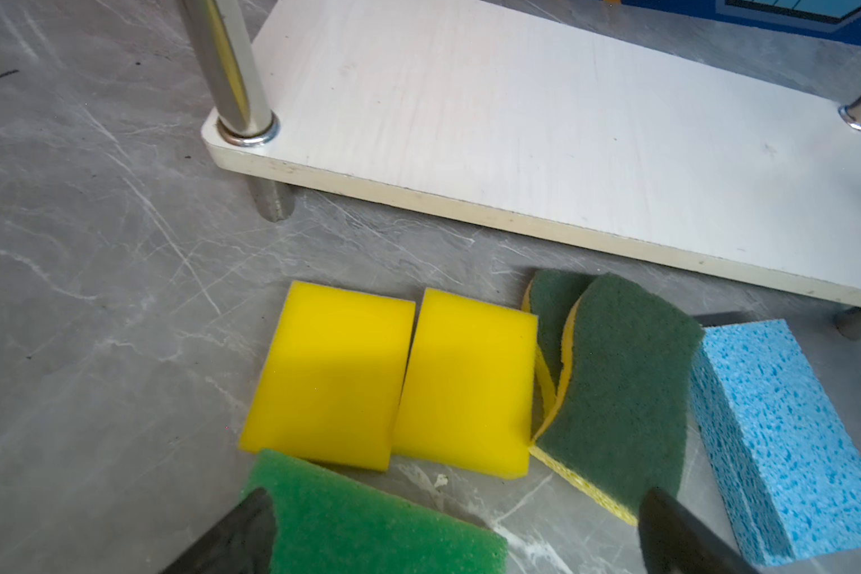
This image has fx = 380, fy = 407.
To crop this photo so the green sponge at column 380, row 567 stays in but the blue sponge at column 803, row 500 is cut off, which side should I trim from, right or left? Answer: right
To shift a digital zoom from framing the blue sponge at column 803, row 500 to framing the green sponge at column 380, row 567, which horizontal direction must the view pan in the image, left or right? Answer: left
